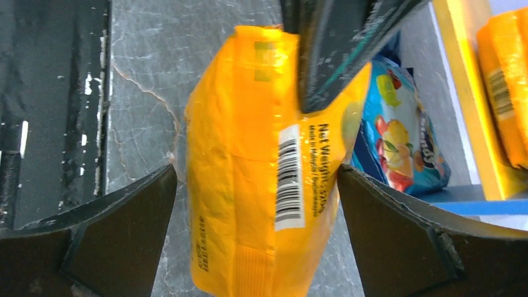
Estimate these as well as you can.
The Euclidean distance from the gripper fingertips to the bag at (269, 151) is 1.6in.
